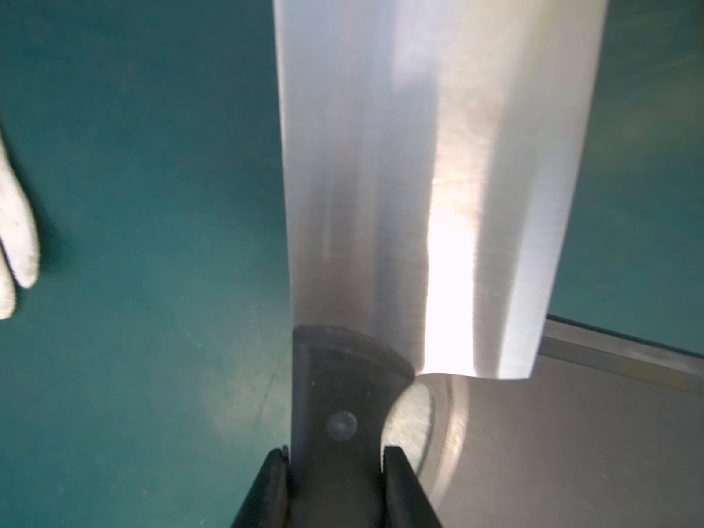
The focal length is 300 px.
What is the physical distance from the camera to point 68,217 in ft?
0.549

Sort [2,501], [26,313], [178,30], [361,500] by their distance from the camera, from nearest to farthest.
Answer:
1. [361,500]
2. [178,30]
3. [26,313]
4. [2,501]

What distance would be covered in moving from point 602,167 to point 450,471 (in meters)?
0.189

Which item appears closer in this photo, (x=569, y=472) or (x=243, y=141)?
(x=243, y=141)

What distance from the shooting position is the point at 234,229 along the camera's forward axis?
0.168 metres

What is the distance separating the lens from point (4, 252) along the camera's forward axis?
0.169 metres

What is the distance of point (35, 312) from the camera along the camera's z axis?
17.6cm

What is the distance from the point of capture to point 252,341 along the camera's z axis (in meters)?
0.178

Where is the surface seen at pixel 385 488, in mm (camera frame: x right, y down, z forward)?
(8, 52, 71)

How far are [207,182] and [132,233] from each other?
5.4 cm

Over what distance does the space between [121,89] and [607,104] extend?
251mm

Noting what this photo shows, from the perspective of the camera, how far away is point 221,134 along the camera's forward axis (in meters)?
0.161

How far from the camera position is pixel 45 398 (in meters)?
0.185

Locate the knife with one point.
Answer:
(419, 182)

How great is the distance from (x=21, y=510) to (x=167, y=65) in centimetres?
30.8

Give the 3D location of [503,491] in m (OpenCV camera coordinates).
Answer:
(0.101, 0.143, 0.192)

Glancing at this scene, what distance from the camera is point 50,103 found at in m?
0.159

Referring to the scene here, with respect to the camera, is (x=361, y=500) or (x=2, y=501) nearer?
(x=361, y=500)
